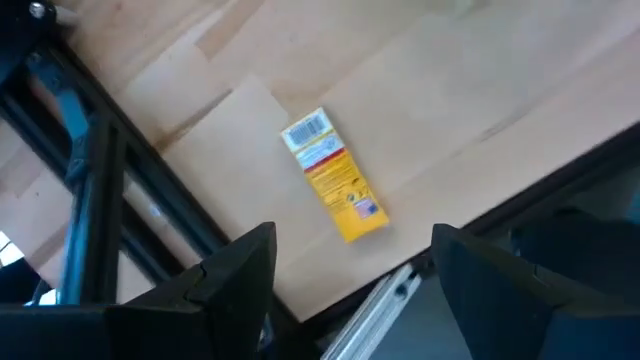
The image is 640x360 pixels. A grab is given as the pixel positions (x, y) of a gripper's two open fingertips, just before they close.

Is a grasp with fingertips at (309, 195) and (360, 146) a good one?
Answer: Yes

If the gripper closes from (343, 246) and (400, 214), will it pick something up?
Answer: No

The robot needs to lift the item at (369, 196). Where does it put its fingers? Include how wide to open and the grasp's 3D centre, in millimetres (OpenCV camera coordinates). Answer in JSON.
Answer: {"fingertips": [[304, 192], [369, 154]], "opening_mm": 57, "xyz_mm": [10, -6, 240]}

